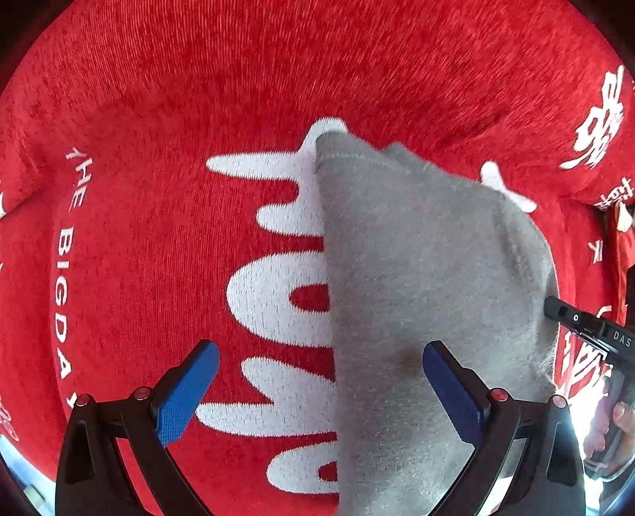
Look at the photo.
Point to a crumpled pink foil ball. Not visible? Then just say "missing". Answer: missing
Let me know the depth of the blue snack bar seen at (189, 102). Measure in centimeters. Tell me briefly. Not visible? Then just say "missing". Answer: missing
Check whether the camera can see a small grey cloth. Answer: Yes
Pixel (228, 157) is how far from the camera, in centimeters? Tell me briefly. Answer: Close to 16.9 cm.
